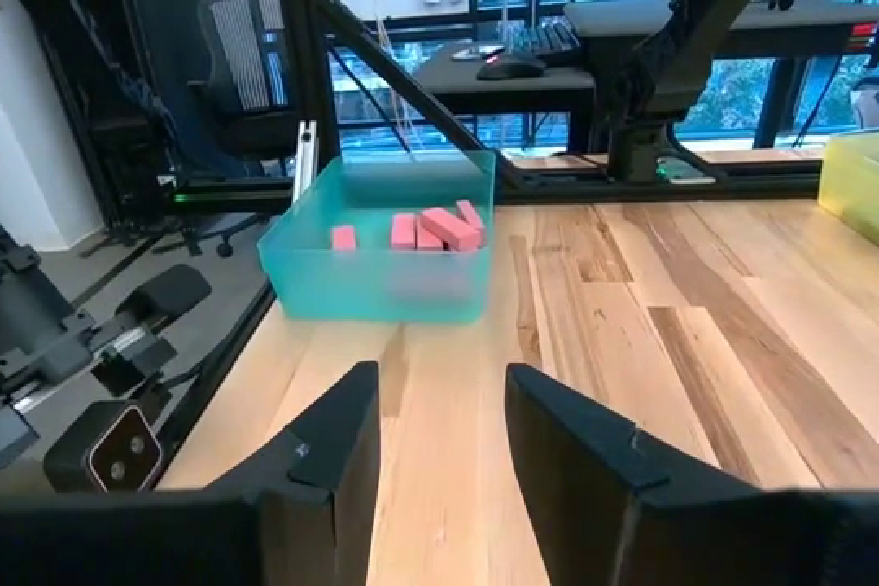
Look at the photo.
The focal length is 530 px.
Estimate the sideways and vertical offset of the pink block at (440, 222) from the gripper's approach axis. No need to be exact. 0.02 metres right, 0.06 metres down
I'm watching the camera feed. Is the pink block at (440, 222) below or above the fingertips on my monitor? above
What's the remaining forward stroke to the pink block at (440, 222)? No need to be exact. 0.41 metres
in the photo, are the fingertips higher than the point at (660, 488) yes
